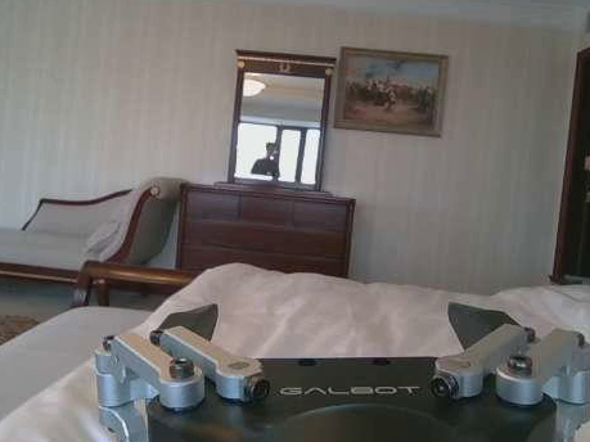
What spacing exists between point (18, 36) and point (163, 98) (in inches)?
48.09

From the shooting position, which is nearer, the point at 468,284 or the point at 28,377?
the point at 28,377

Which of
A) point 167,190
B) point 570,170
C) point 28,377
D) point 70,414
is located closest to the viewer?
point 70,414

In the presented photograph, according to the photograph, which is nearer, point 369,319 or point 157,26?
point 369,319

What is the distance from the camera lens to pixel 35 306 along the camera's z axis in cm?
326.9

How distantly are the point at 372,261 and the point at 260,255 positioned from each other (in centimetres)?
94.4

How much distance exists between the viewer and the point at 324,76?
3.709 m

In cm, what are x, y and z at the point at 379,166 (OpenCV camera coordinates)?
(63.9, -41.2, 379.1)

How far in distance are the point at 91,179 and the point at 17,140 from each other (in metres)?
0.653

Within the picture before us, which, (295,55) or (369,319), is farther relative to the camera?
(295,55)

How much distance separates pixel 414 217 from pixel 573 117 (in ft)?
4.460

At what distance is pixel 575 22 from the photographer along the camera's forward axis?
363.4 cm

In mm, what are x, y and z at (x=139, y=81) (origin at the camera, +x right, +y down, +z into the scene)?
(-1180, -1061, 3826)

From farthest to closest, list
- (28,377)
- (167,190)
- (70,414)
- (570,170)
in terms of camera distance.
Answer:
(570,170) > (167,190) > (28,377) > (70,414)

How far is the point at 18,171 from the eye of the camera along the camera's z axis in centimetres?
391.9

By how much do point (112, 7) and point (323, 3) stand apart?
1.599 m

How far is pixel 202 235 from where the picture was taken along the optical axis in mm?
3391

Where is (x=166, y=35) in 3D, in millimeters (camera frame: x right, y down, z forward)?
(-972, -1407, 3790)

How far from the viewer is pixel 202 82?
3805 mm

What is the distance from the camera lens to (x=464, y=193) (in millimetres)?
3776

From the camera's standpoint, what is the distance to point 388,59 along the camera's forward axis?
371.6cm

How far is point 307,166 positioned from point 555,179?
1864 millimetres

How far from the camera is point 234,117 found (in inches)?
147.83
